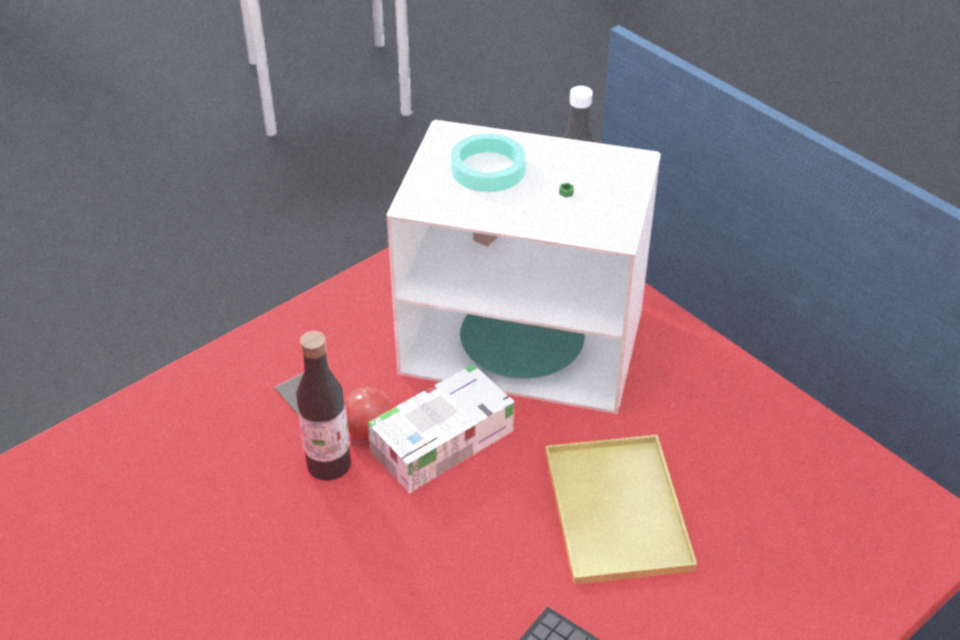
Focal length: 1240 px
<question>In this photo, does the plate at (518, 347) lie less than 3 feet from the point the shot was taken from?</question>
<answer>No.</answer>
<question>Which is farther out, the spot at pixel (79, 353) or the spot at pixel (121, 515)? Reply in plain English.</question>
<answer>That would be the spot at pixel (79, 353).</answer>
<question>Who is nearer to the camera, the spot at pixel (266, 184) or the spot at pixel (456, 327)? Reply in plain English.</question>
<answer>Closer: the spot at pixel (456, 327)</answer>
<question>Tell me the distance between the camera and the tray at (618, 510). Roughly is fine. Reply in plain English.</question>
<answer>The depth is 5 feet.</answer>
<question>Depth check: is the spot at pixel (719, 6) in front of the spot at pixel (555, 206) from the camera's point of view?</question>
<answer>No.</answer>
<question>What is the distance between the camera and the box at (441, 427)? Roughly is fine. Reply in plain English.</question>
<answer>It's roughly 5 feet from the lens.</answer>
<question>What's the distance to the spot at pixel (629, 457) from the camera position? Roughly is fine. Reply in plain English.</question>
<answer>About 5 feet from the camera.</answer>
